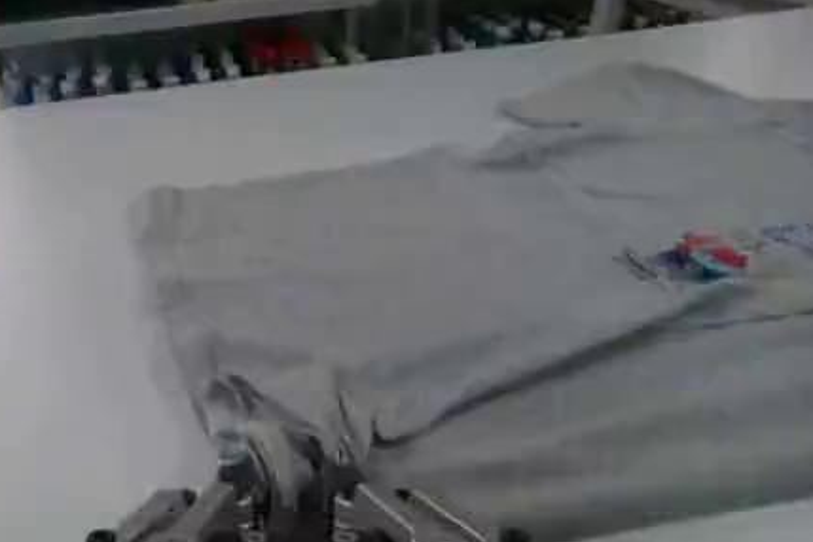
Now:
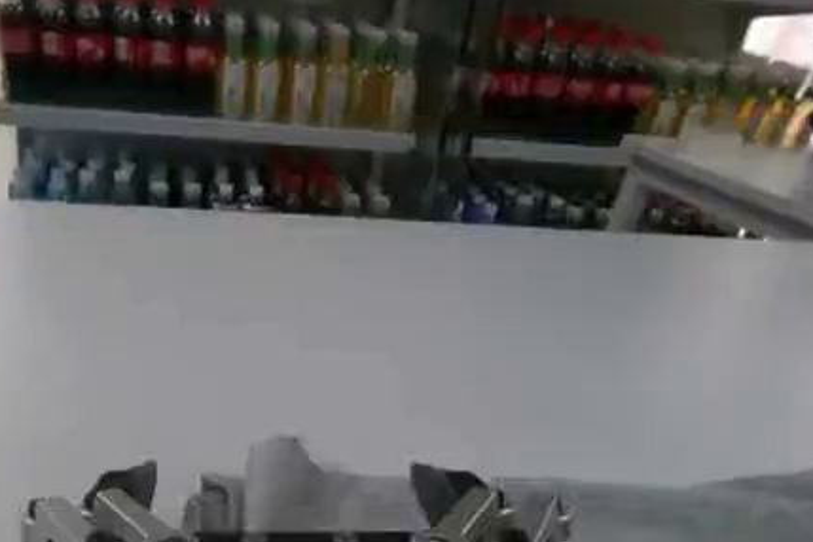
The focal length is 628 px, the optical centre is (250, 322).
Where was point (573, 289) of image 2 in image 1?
[516, 97]
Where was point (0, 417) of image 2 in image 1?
[32, 268]
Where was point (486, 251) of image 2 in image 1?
[437, 78]
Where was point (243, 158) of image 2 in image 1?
[215, 41]
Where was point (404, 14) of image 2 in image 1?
out of view
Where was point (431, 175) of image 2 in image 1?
[404, 23]
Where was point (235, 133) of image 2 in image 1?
[202, 16]
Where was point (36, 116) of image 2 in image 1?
[6, 34]
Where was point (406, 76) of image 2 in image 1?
out of view
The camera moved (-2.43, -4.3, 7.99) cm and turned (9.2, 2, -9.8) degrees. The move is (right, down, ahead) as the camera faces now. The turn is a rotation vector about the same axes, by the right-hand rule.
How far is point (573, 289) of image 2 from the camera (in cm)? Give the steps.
Same point in image 1: (516, 97)
Lens distortion: small
With the camera's turn undone = (516, 97) rotated by (-9.2, -2, 9.8) degrees = (506, 251)
Parallax in x = 506 - 573 = -67 px
Pixels from centre = 506 - 250 = 256 px
Depth = (focal length * move right - pixels from centre * move ahead) / parallax = (628 * (-2.43) - 256 * 7.99) / (-67) = (-1526.04 - 2045.44) / (-67) = -3571.48 / (-67) = 53.3 cm
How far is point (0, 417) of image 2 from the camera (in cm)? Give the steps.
Same point in image 1: (32, 268)
Lens distortion: small
With the camera's turn undone = (32, 268) rotated by (-9.2, -2, 9.8) degrees = (12, 330)
Parallax in y = 330 - 417 = -87 px
Pixels from centre = 330 - 322 = 8 px
Depth = (focal length * move down - pixels from centre * move ahead) / parallax = (628 * (-4.3) - 8 * 7.99) / (-87) = (-2700.4 - 63.92) / (-87) = -2764.32 / (-87) = 31.8 cm
